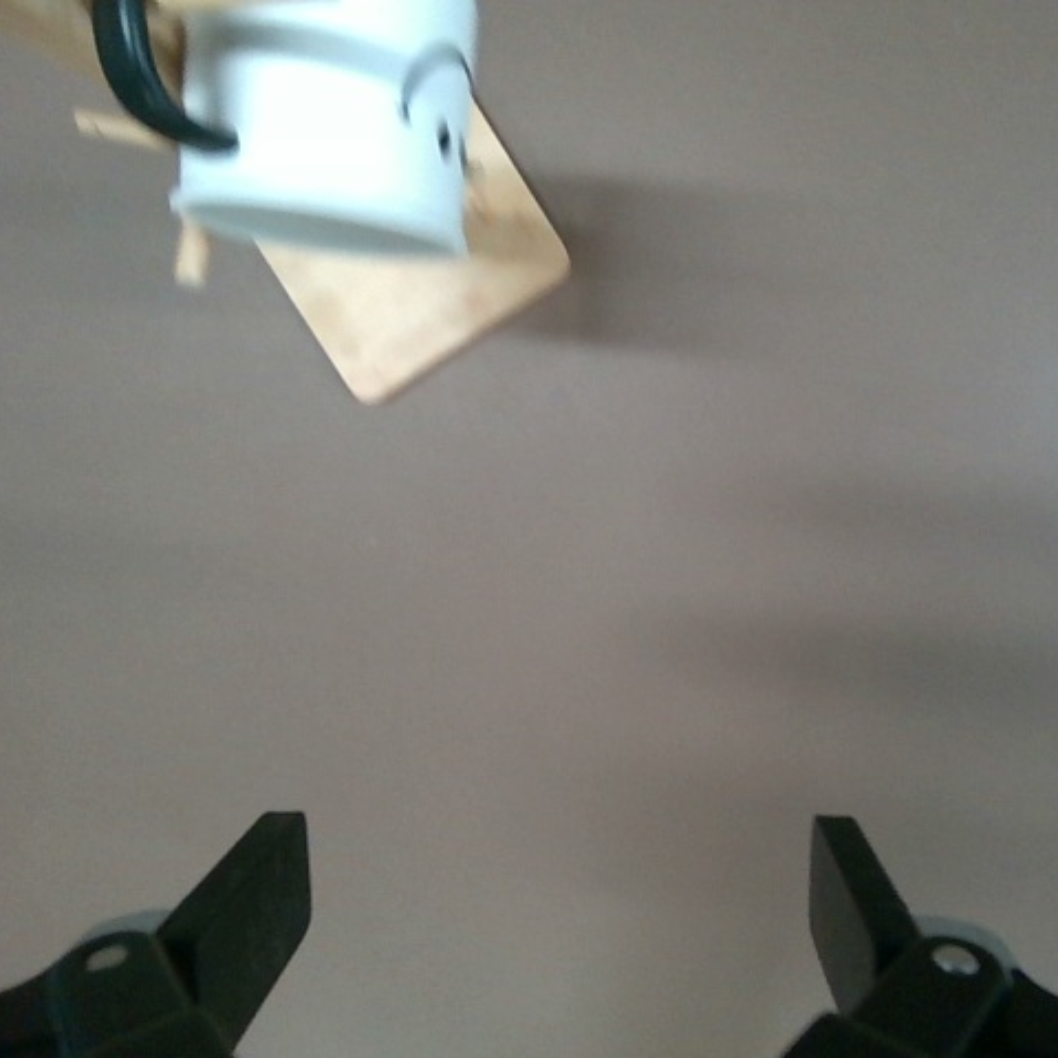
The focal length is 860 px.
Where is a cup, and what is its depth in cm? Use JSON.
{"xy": [320, 131], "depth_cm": 24.5}
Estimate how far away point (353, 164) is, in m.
0.251
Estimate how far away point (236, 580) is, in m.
0.571
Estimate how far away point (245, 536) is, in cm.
56.6
